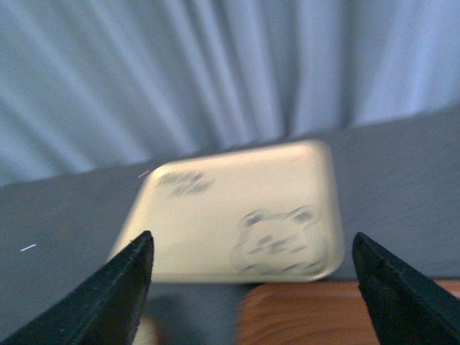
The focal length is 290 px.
**Question:** Which way is the brown wood-grain tray at (317, 313), left or right of the gripper jaws? Tell me briefly.
**Answer:** I'd say right.

**Question:** 12 cm forward along the gripper axis — would that still leave it short of the pale yellow bear-print tray at (249, 215)? Answer yes or no.
**Answer:** yes

**Question:** Find the depth of the brown wood-grain tray at (317, 313). (in centimeters) No need to be exact. Tell me briefly.
**Answer:** 28 cm.

